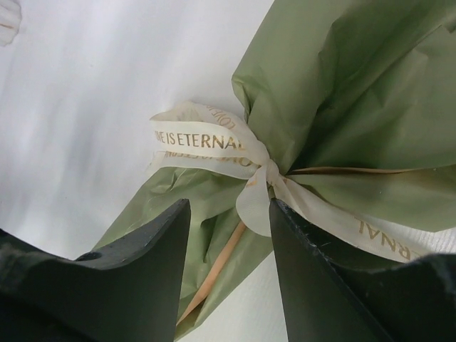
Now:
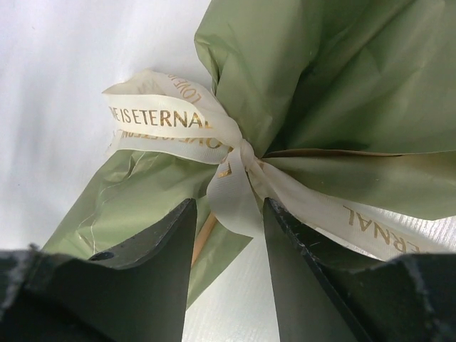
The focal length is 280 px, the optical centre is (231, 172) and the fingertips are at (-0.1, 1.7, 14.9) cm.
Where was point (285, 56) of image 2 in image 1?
[305, 95]
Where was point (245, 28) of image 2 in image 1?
[273, 71]
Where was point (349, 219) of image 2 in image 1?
[359, 228]
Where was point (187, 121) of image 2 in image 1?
[224, 143]
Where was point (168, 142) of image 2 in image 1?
[206, 161]
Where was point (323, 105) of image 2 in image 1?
[336, 133]
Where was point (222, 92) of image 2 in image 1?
[253, 121]
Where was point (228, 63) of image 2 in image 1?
[259, 97]
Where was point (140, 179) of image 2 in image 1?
[181, 191]
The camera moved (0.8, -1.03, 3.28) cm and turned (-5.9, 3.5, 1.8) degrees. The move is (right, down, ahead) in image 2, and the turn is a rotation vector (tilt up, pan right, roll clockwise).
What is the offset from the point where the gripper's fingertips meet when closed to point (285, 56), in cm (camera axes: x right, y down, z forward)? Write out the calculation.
Match in image 1: (305, 95)
Lens distortion: small
Corrected for the turn = (305, 95) rotated by (5.9, -3.5, -1.8) degrees = (286, 62)
Shift in y = 62 − 56 = 6 px, too small to triangulate
Depth ≈ 13.1 cm
Right of the camera = (x − centre x) × depth / focal length = (285 − 231) × 13.1 / 280 = 2.5 cm
Down from the camera = (y − centre y) × depth / focal length = (56 − 172) × 13.1 / 280 = -5.4 cm
From the fingertips = (right, down, depth) − fingertips = (2.5, -5.4, 13.1) − (-0.1, 1.7, 14.9) = (2.6, -7.1, -1.8) cm
If I closed now, would that point be between the fingertips? no
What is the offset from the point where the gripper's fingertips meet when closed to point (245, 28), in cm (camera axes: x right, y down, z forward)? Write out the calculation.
Match in image 1: (273, 71)
Lens distortion: small
Corrected for the turn = (273, 71) rotated by (5.9, -3.5, -1.8) degrees = (253, 37)
Shift in y = 37 − 28 = 9 px, too small to triangulate
Depth ≈ 13.7 cm
Right of the camera ≈ 0.7 cm
Down from the camera ≈ -7.2 cm
From the fingertips = (right, down, depth) − fingertips = (0.7, -7.2, 13.7) − (-0.1, 1.7, 14.9) = (0.8, -8.9, -1.2) cm
If I closed now, would that point be between the fingertips? no
